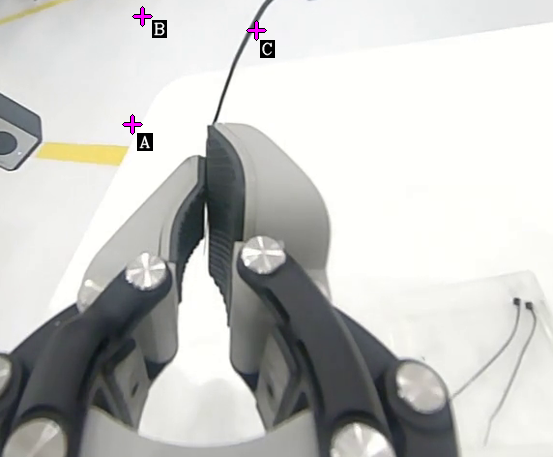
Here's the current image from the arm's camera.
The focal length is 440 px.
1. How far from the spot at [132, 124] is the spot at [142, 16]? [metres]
0.91 m.
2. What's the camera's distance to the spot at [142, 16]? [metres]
2.28 m.
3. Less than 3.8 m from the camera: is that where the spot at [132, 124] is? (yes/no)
Yes.
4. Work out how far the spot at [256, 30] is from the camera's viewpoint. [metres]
1.75 m.
